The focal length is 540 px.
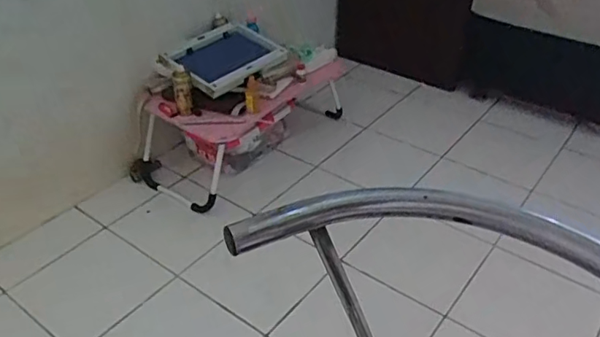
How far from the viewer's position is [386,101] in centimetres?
243.5

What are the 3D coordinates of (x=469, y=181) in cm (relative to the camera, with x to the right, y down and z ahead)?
(58.5, 4.4, 187.7)

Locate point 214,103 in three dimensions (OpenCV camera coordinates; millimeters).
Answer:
(-254, -195, 1626)

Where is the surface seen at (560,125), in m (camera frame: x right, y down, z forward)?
(0.997, -0.166, 2.085)

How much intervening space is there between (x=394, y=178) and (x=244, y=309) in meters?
0.854

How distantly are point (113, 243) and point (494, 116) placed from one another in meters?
1.564

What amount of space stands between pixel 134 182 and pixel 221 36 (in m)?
0.596

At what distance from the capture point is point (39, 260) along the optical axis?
1506 mm

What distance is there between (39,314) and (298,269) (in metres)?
0.694

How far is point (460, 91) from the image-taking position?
2.421m

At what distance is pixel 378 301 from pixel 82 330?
843 millimetres

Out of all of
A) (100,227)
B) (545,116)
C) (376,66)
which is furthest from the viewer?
(376,66)

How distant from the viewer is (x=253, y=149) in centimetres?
187.3

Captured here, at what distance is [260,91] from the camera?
169.9 cm

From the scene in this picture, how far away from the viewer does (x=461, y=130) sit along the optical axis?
2212 mm

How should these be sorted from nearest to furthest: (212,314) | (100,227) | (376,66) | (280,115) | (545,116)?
1. (212,314)
2. (100,227)
3. (280,115)
4. (545,116)
5. (376,66)

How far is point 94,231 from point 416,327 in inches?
40.75

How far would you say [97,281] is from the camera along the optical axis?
1.519 metres

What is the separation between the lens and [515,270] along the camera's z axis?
58.96 inches

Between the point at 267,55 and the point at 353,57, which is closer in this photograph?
the point at 267,55

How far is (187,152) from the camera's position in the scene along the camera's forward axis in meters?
1.922

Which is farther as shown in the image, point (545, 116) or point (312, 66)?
point (545, 116)

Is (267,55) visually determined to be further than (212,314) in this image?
Yes
